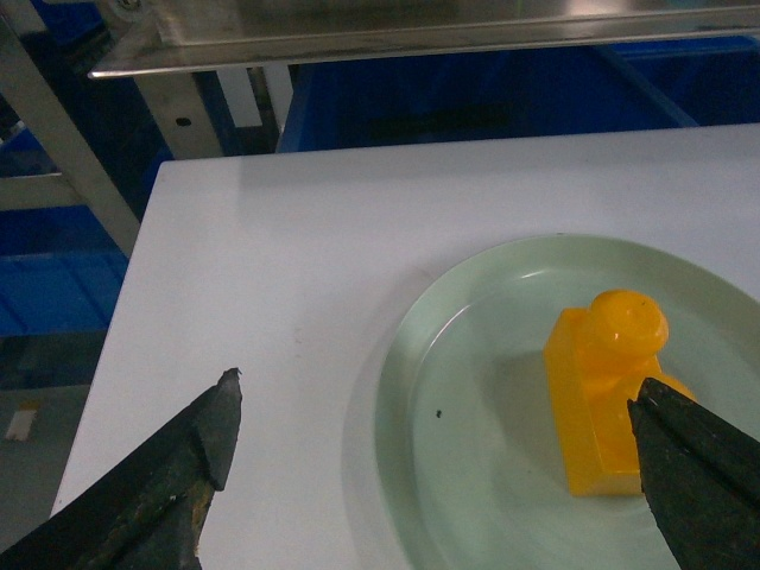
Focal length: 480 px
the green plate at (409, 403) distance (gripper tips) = 106 millimetres.
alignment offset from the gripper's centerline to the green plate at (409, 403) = Left 1 millimetre, down 73 millimetres.
